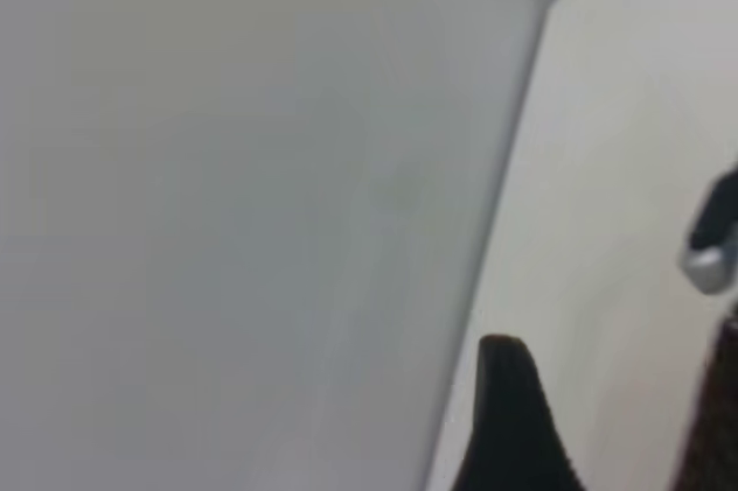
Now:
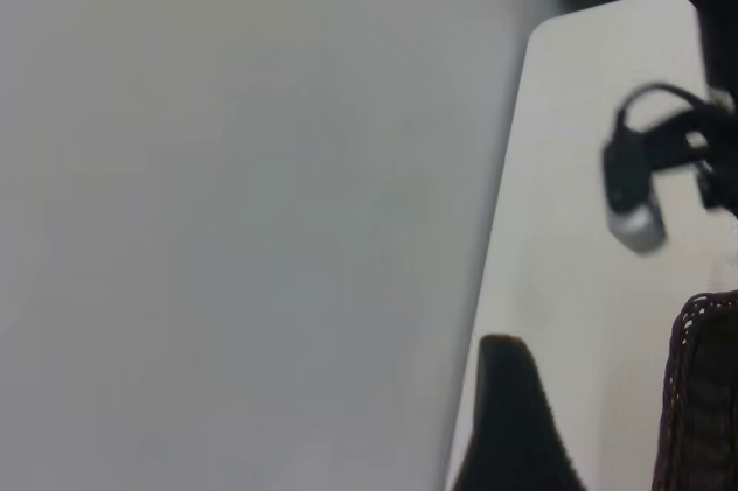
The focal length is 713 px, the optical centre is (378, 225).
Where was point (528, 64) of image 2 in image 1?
[544, 41]
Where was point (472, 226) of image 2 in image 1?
[474, 212]
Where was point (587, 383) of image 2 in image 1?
[591, 389]
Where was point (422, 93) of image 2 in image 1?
[431, 63]
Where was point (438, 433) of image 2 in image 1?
[425, 432]
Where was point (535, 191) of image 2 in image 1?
[544, 178]
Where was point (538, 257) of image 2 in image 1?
[545, 249]
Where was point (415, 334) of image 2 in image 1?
[407, 325]
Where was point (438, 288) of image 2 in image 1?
[435, 277]
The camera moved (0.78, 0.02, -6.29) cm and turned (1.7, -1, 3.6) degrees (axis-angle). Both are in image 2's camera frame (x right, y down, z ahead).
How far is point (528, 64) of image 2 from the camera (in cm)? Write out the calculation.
In image 1: (544, 41)
Lens distortion: small
Corrected for the turn = (544, 41) rotated by (-1.7, 1, -3.6) degrees = (545, 52)
Disparity in x = 545 - 528 = 17 px
Pixels from centre = 545 - 378 = 167 px
Depth = (focal length × move right - pixels from centre × move ahead) / disparity = (713 × 0.78 - 167 × (-6.29)) / 17 = (556.14 - (-1050.43)) / 17 = 1606.57 / 17 = 94.5 cm
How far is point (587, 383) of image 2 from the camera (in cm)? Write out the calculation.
In image 1: (591, 389)
Lens distortion: small
Corrected for the turn = (591, 389) rotated by (-1.7, 1, -3.6) degrees = (617, 398)
Disparity in x = 617 - 587 = 30 px
Pixels from centre = 617 - 378 = 239 px
Depth = (focal length × move right - pixels from centre × move ahead) / disparity = (713 × 0.78 - 239 × (-6.29)) / 30 = (556.14 - (-1503.31)) / 30 = 2059.45 / 30 = 68.6 cm
